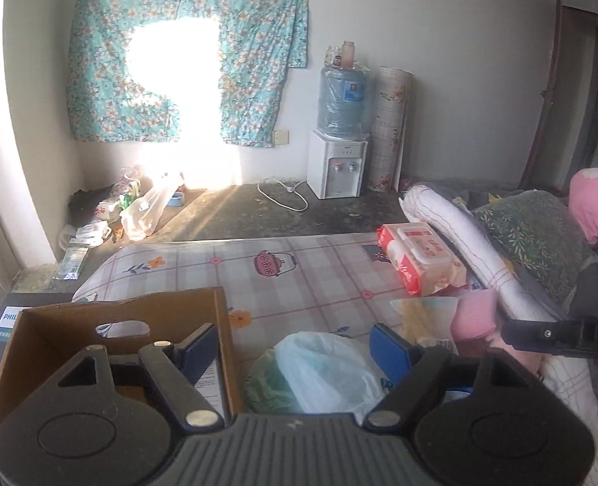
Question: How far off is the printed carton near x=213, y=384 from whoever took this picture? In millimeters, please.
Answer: 321 mm

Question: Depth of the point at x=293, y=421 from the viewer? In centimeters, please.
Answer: 5.8 cm

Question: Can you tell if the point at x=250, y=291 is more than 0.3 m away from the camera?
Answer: Yep

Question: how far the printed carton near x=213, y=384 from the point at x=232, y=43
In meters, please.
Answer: 1.661 m

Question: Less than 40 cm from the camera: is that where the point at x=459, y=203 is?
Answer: Nope

